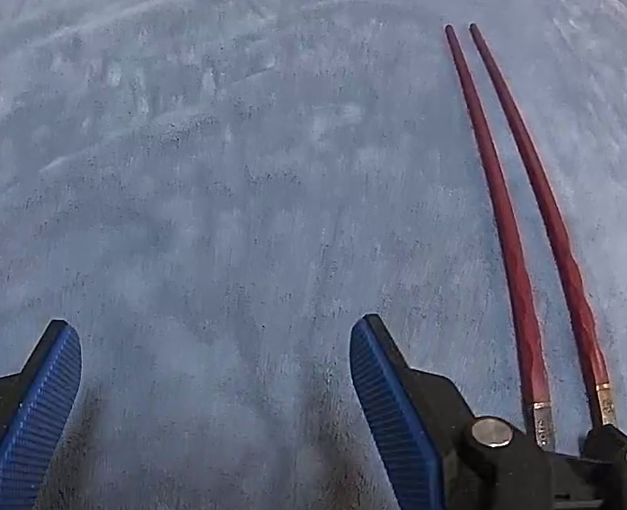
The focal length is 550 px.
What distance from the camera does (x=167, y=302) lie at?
17.6 centimetres

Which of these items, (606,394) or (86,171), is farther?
(86,171)

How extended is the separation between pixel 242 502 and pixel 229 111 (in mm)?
154

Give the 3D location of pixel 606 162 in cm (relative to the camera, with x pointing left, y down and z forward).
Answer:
(-14.2, -3.9, 23.6)

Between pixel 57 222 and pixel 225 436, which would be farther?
pixel 57 222

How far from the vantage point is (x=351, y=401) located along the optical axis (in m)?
0.166

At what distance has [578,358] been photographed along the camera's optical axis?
18.0 centimetres

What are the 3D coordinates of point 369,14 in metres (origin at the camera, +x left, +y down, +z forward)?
(-0.033, -0.126, 0.275)

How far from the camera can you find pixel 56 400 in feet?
0.330

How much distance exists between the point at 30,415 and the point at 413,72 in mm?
225

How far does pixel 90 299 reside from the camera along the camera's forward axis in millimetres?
172

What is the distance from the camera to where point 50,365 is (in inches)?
3.85

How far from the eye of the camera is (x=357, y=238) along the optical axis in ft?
0.647

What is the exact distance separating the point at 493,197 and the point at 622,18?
0.735ft

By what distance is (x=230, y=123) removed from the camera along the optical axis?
221 mm

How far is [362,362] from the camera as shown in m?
0.120

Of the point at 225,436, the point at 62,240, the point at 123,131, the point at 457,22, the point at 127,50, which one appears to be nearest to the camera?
the point at 225,436

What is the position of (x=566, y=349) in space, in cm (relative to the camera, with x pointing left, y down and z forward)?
(-9.1, 3.6, 18.2)

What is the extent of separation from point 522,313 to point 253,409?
9.6 cm

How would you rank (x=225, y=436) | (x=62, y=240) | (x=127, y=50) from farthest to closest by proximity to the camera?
(x=127, y=50), (x=62, y=240), (x=225, y=436)

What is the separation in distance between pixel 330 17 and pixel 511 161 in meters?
0.121

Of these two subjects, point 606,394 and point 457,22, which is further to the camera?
point 457,22

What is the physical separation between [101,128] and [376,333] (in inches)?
6.10
